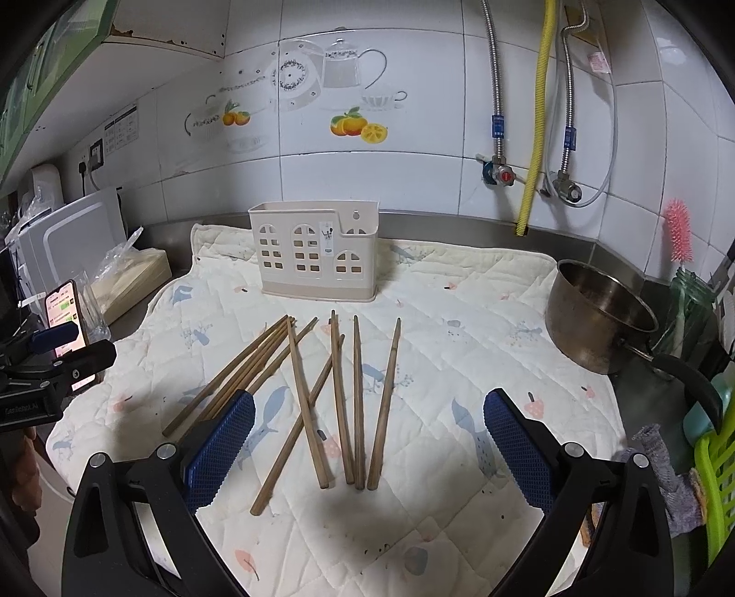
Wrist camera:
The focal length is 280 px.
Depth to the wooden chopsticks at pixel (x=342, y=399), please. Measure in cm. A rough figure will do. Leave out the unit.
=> 27
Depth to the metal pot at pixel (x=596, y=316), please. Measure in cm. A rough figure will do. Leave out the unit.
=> 26
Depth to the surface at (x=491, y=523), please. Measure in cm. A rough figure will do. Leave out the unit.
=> 16
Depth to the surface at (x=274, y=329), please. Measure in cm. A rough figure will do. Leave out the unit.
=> 37
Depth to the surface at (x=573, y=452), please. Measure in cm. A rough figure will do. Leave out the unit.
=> 6
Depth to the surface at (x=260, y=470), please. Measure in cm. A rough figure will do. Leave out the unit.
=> 20
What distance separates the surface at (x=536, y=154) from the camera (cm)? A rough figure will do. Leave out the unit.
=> 37
